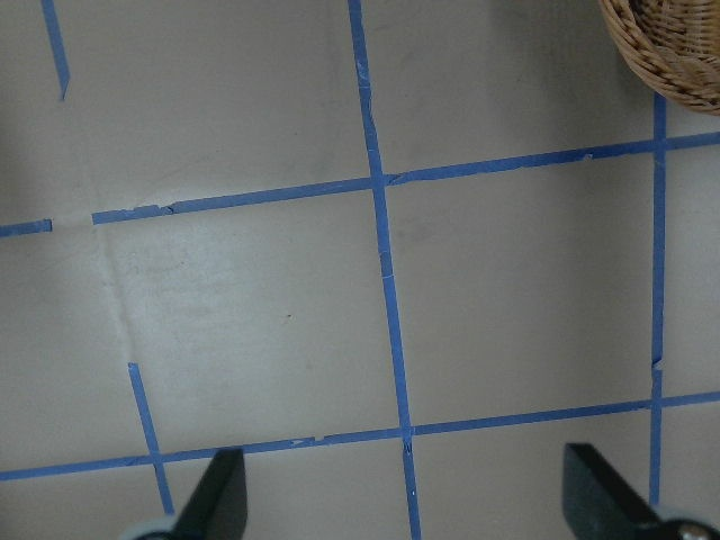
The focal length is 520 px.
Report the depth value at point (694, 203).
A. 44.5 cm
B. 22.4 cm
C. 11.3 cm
A
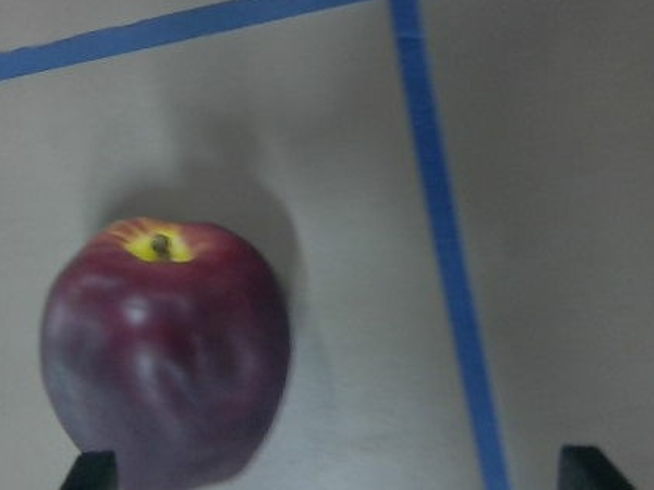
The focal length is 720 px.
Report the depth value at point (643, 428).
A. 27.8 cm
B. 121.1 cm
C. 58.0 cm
A
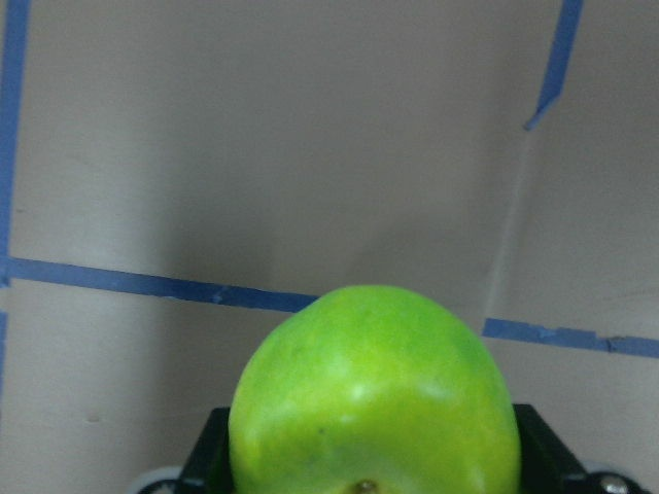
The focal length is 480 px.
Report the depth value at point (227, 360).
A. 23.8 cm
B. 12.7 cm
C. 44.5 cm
A
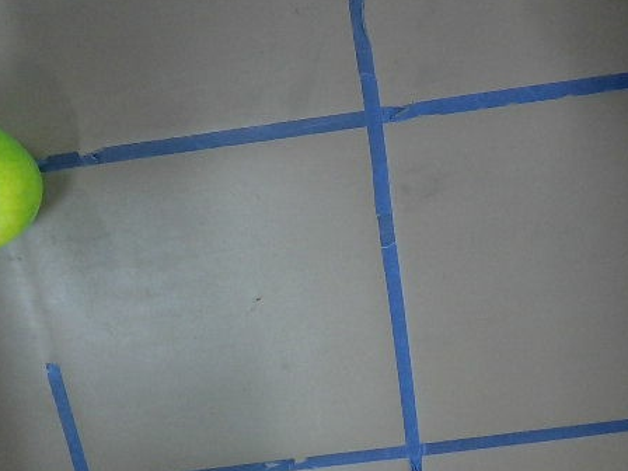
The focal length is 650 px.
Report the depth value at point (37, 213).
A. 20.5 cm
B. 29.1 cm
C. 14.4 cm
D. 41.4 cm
D
